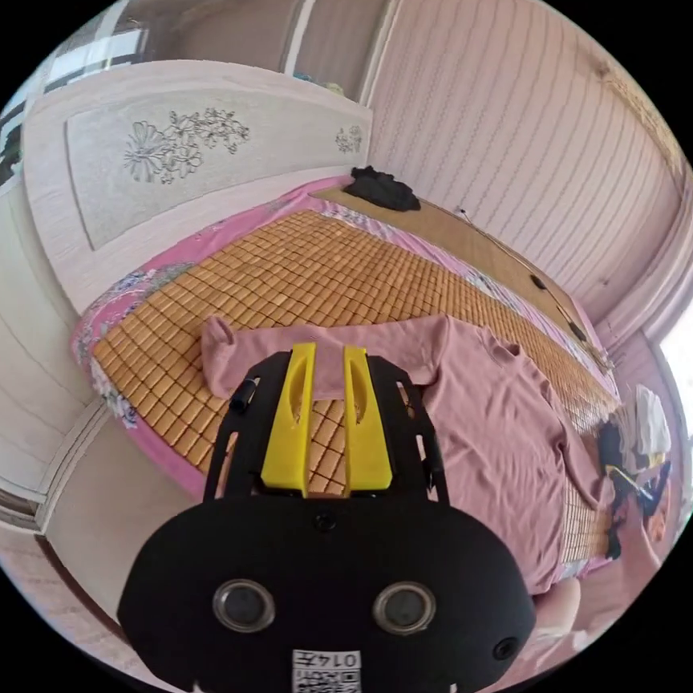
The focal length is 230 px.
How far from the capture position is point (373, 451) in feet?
0.229

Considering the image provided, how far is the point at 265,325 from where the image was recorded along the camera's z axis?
43.4cm

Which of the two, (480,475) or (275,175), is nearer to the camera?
(480,475)

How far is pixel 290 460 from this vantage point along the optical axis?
2.56 inches

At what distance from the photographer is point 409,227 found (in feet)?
3.263

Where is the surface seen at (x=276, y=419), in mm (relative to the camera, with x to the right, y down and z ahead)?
(-25, 27, 77)

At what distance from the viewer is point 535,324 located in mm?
791

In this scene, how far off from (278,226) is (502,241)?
1741 mm

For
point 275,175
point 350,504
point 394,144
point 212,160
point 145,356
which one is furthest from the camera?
point 394,144

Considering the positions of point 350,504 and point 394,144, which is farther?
point 394,144

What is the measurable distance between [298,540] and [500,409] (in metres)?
0.573

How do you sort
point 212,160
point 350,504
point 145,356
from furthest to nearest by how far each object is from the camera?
point 212,160 > point 145,356 > point 350,504

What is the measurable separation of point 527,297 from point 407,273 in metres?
0.774

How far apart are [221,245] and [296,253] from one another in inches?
9.30

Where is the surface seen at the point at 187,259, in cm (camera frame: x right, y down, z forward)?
(-44.8, -24.7, 51.3)

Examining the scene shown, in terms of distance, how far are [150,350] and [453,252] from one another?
117.4cm

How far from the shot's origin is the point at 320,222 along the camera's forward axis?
791mm

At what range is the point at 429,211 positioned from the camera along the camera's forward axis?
4.287 ft

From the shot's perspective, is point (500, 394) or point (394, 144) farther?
point (394, 144)

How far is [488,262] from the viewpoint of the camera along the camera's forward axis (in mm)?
1044

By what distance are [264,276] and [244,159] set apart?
20.10 inches

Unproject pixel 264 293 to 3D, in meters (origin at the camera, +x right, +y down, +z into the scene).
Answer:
(-0.188, -0.121, 0.490)

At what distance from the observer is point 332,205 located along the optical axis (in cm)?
93.1
